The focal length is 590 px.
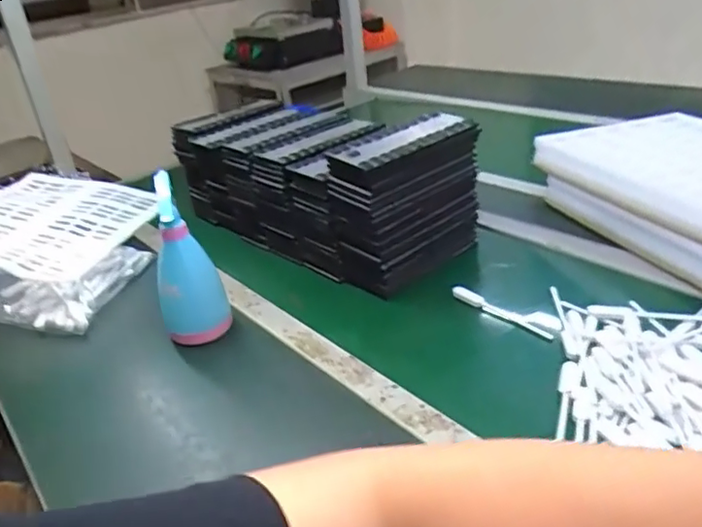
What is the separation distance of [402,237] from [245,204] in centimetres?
29.4

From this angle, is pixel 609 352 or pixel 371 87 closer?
pixel 609 352

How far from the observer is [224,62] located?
2285 millimetres

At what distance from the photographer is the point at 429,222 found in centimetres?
77.1

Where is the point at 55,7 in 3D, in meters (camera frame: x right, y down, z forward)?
(-1.233, -1.070, 2.371)

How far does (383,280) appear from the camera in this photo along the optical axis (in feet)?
2.430

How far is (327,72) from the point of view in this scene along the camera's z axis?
7.501ft

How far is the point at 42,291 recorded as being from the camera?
2.563 ft

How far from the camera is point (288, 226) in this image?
82.9 cm

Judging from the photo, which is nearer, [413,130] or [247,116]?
[413,130]

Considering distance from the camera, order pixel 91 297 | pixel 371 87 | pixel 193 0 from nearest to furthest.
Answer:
1. pixel 91 297
2. pixel 371 87
3. pixel 193 0

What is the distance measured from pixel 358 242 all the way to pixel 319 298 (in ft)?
0.405

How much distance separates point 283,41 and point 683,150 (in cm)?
175.0

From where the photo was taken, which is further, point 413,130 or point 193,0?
point 193,0

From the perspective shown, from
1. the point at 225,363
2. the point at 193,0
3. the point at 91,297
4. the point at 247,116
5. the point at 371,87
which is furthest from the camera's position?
the point at 193,0

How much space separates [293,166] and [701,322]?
504 millimetres

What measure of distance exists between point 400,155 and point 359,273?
16.4cm

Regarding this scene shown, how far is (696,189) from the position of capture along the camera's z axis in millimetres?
742

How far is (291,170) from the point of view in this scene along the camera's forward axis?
0.782 metres

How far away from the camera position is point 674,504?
22.8 centimetres

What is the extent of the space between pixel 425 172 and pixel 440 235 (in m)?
0.101

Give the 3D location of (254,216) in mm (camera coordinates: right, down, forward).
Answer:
(-150, -74, 906)

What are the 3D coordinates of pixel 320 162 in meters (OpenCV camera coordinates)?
(-0.040, -0.132, 0.770)
